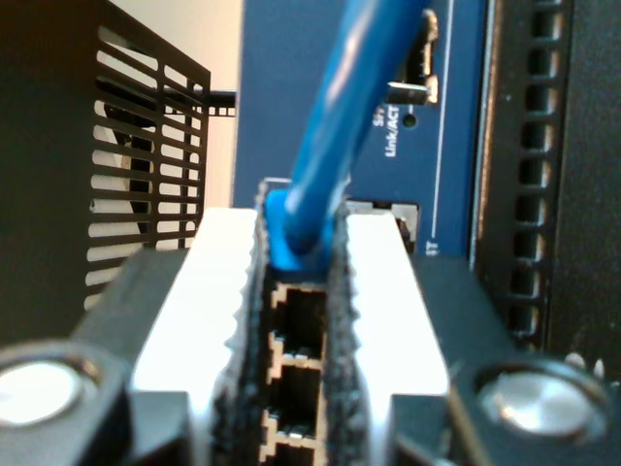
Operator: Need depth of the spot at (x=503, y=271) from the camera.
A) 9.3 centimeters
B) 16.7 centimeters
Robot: A)
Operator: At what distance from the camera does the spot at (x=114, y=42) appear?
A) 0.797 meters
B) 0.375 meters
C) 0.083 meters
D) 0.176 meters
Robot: B)
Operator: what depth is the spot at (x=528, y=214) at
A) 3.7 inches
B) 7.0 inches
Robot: A)
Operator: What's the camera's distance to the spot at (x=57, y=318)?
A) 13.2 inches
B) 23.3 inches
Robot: A)
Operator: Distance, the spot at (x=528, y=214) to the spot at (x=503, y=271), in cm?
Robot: 1.0 centimeters
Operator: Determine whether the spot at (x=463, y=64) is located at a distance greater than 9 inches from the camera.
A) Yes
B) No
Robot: B)
